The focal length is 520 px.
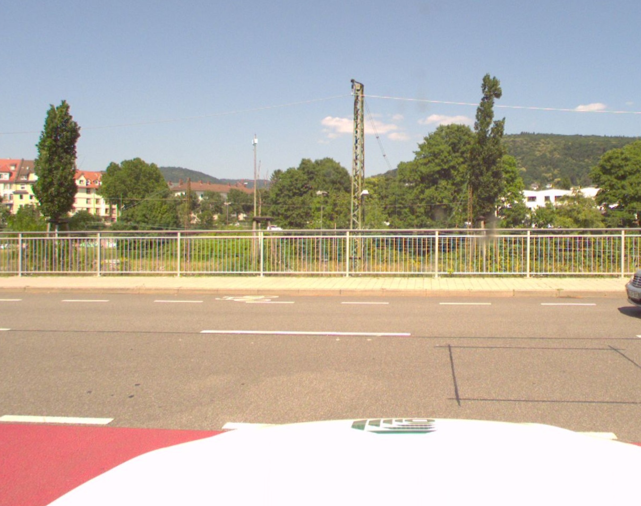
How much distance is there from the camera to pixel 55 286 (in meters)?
14.0

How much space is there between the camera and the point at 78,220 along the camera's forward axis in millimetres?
19674

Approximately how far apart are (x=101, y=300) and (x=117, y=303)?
28.0 inches

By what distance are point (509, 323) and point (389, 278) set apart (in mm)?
6179

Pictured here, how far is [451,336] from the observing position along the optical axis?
6.82 metres

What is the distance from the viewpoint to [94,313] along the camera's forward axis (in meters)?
9.86

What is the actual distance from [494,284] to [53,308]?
9364 mm

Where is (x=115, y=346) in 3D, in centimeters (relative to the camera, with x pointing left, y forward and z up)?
(252, 701, -115)

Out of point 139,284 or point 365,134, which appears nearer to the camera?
point 139,284

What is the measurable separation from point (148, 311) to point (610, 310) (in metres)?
8.33

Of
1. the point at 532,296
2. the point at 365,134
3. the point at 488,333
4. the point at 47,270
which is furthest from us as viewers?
the point at 365,134

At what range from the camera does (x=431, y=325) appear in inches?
300

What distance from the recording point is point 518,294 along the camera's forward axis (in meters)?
11.3

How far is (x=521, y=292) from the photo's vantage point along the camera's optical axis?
11312 millimetres

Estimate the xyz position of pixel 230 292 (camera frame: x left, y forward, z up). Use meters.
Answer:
(2.06, 12.86, -0.91)

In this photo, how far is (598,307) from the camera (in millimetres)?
8897

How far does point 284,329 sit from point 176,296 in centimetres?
542

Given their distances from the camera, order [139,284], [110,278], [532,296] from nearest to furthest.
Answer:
[532,296] → [139,284] → [110,278]

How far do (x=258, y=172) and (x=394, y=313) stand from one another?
29.8ft

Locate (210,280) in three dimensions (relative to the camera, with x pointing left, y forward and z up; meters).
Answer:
(2.79, 14.27, -0.68)

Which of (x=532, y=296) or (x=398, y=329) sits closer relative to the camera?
(x=398, y=329)

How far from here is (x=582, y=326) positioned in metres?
7.16

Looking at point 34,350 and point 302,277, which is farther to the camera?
point 302,277
